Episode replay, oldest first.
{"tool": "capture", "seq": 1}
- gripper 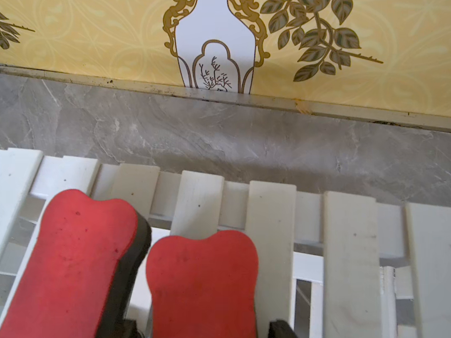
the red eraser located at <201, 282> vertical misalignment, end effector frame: 1.8 cm up
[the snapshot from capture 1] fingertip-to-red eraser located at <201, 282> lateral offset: 0.1 cm right
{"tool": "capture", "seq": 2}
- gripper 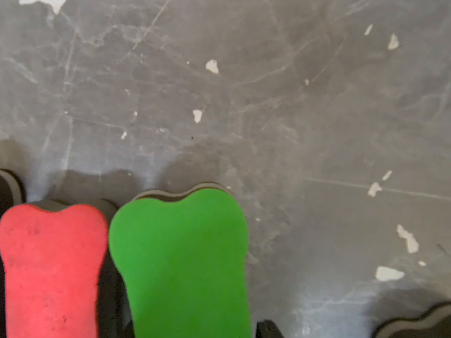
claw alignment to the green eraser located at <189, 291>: 0.2 cm left, then 2.6 cm up
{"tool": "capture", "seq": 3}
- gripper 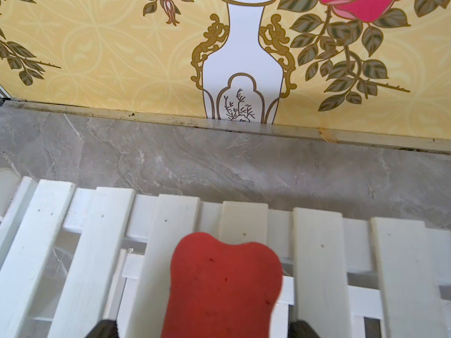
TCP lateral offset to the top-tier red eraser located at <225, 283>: 0.9 cm right
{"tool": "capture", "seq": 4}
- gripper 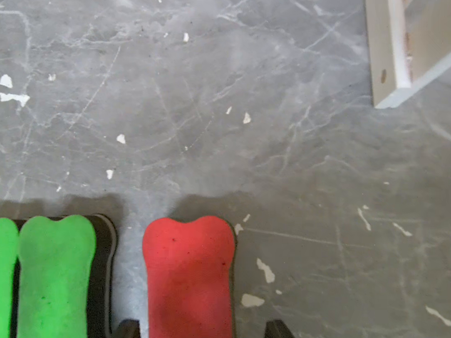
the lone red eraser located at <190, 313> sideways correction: 0.3 cm left
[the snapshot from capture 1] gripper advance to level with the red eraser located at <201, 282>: 0.5 cm
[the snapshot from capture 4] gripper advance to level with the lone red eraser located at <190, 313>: 1.3 cm
